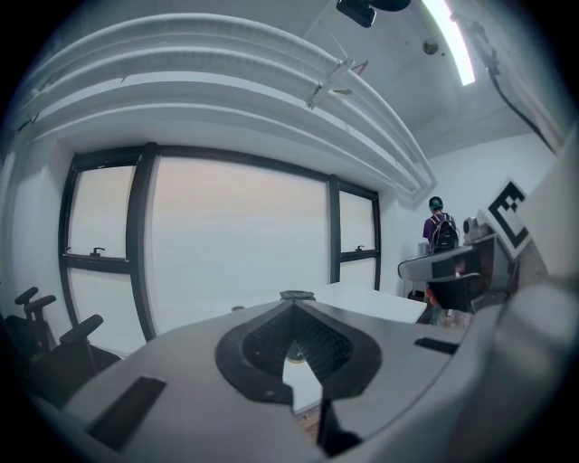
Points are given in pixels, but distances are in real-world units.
Q1. How far do you reckon point (204, 212) is from point (317, 252)? Roughly is fine. Use a full sentence.
A1. In the real scene, point (204, 212) and point (317, 252) are separated by 109 cm, point to point.

Q2. Which is closer to where the photo was taken from, point (410, 166) or point (250, 202)? Tell me briefly.
A2. Depth-wise, of point (410, 166) and point (250, 202), the nearer is point (250, 202).

Q3. Estimate the camera's range to point (207, 157). Roughly is fine. Tell me briefly.
A3. The depth at point (207, 157) is 94 cm.

